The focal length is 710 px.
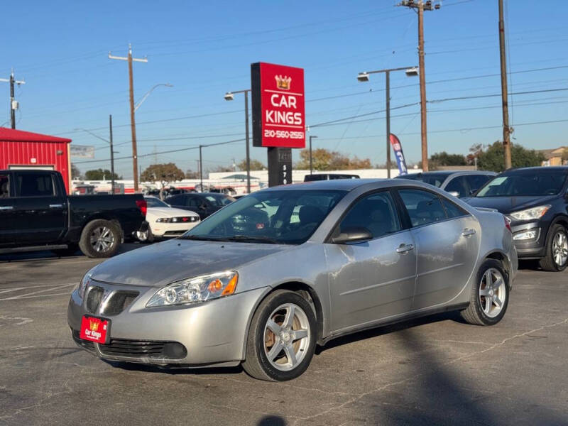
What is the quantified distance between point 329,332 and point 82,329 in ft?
6.35

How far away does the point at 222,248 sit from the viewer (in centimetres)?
580

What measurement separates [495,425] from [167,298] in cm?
237

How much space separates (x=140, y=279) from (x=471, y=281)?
135 inches

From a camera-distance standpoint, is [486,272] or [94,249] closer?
[486,272]

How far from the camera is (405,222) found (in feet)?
21.5

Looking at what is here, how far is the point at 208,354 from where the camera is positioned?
5.03m

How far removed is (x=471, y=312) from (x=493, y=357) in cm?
110

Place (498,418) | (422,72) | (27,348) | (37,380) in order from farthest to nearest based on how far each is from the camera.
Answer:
(422,72)
(27,348)
(37,380)
(498,418)

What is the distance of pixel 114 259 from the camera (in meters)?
5.94

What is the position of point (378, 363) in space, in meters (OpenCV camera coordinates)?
(0.79, 1.26, 5.94)

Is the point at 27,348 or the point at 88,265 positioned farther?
the point at 88,265

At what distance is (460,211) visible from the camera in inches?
285

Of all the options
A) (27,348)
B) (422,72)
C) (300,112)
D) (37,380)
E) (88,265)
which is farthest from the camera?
(422,72)

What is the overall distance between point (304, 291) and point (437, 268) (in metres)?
1.64

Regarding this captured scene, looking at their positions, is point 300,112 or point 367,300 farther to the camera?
point 300,112

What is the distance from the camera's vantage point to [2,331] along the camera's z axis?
7.44 metres

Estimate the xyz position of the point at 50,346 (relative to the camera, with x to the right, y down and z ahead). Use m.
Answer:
(-2.22, 1.27, 6.75)

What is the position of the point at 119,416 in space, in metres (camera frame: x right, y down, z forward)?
(-1.09, 1.34, 4.69)

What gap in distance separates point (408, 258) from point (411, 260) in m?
0.05

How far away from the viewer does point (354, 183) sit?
664 centimetres

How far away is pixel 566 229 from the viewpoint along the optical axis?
11602 millimetres

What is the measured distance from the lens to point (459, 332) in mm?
7086
